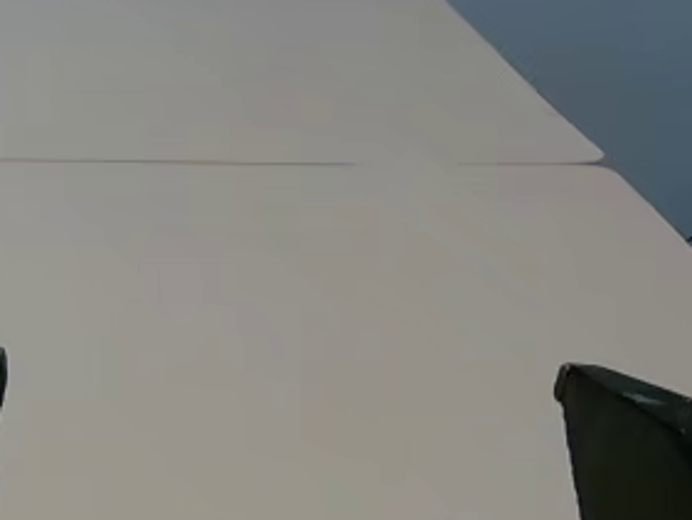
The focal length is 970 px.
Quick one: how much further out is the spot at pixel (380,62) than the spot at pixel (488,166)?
I'd say 3.6 inches.
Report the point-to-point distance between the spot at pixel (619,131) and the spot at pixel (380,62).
~41.2 inches
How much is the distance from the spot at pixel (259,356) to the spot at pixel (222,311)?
They're about 1.0 inches apart.
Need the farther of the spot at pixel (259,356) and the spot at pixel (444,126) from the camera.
My answer is the spot at pixel (444,126).
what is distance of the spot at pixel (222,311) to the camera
I'd say 12.9 inches.
